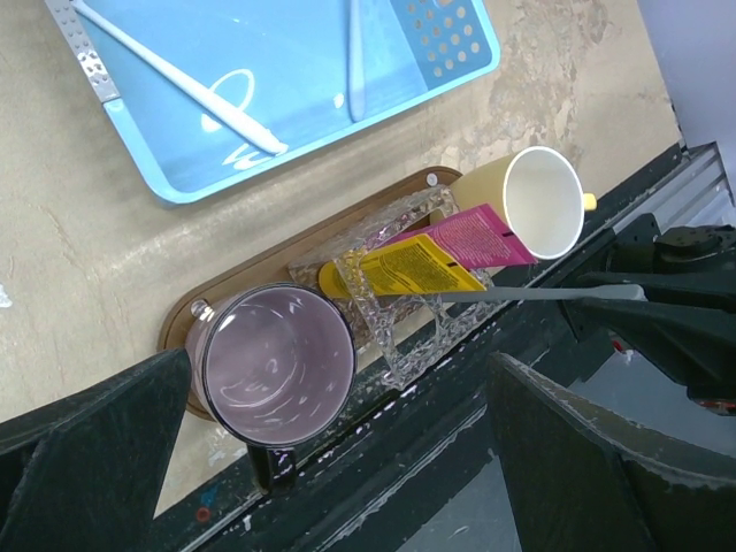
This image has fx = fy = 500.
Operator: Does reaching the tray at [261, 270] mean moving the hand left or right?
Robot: The tray at [261, 270] lies to the gripper's left.
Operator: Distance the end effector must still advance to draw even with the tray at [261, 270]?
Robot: The along-axis distance from the fingertips to the tray at [261, 270] works out to 0.163 meters.
